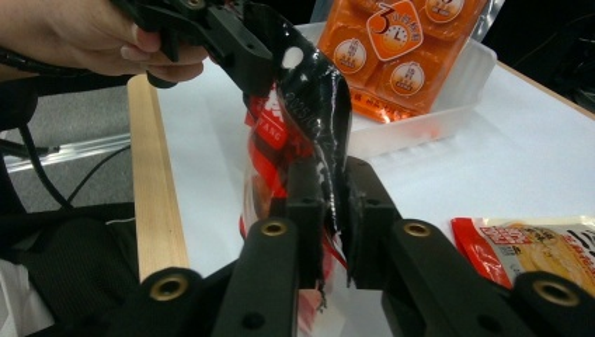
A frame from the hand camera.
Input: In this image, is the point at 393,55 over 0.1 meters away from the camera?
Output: yes
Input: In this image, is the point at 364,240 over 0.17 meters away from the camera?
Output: no
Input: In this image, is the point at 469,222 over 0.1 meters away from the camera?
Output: yes
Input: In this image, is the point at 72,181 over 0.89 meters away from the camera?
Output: yes
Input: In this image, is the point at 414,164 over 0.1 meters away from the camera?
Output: yes
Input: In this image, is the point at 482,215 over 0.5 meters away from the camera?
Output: no
